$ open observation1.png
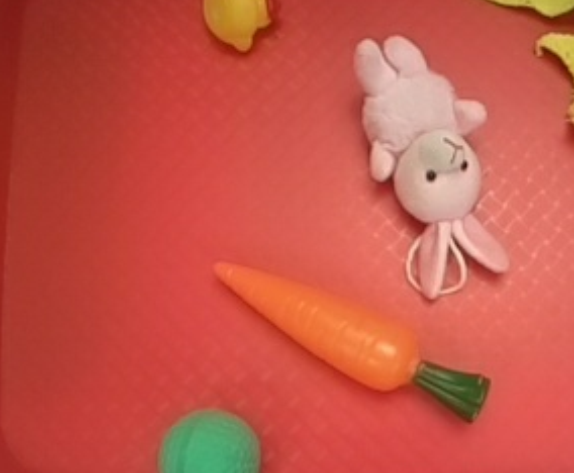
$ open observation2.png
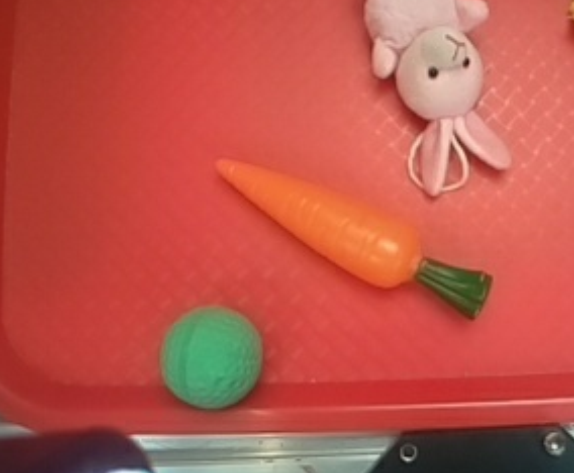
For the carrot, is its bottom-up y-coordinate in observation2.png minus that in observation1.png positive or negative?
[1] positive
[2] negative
[1]
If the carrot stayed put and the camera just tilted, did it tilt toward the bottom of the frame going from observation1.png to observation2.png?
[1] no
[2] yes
[2]
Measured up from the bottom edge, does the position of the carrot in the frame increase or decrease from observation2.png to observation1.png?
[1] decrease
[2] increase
[1]
